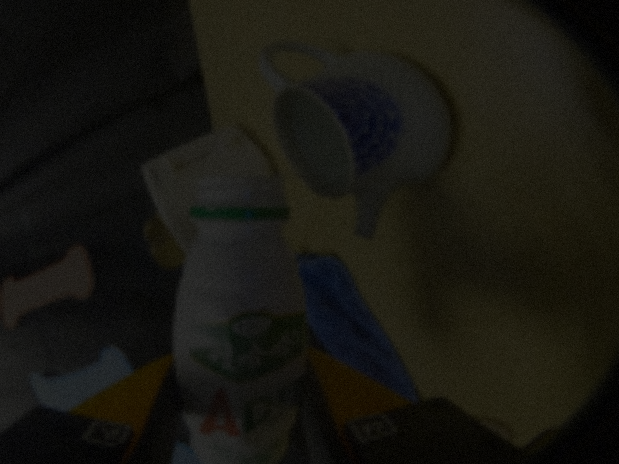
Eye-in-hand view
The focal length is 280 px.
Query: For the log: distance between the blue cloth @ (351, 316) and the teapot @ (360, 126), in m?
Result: Approx. 0.302 m.
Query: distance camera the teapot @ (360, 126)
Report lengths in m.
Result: Approx. 0.108 m.
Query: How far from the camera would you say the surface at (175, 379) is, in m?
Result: Approx. 0.098 m.
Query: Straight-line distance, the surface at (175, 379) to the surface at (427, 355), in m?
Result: Approx. 0.264 m.
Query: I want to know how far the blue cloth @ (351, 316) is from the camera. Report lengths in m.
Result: Approx. 0.352 m.
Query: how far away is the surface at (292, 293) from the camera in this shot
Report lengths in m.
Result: Approx. 0.102 m.
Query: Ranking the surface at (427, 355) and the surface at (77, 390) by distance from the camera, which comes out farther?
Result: The surface at (77, 390).
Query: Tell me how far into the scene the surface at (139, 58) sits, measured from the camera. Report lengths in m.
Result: Approx. 0.423 m.
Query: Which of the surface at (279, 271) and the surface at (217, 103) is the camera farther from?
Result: The surface at (217, 103).
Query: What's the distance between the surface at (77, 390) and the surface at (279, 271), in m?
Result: Approx. 0.579 m.
